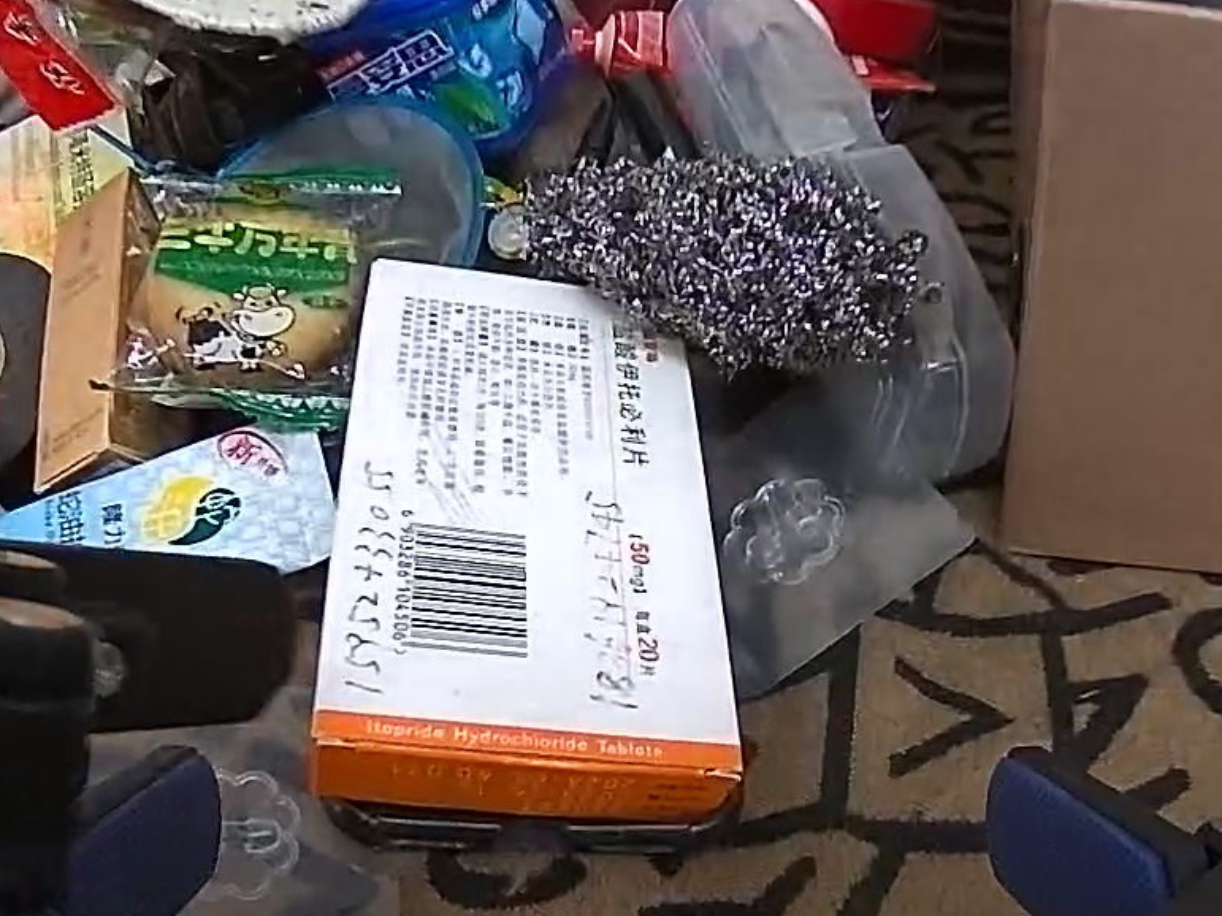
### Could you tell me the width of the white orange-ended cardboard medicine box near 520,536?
67 millimetres.

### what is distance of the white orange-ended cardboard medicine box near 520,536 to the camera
204 millimetres.

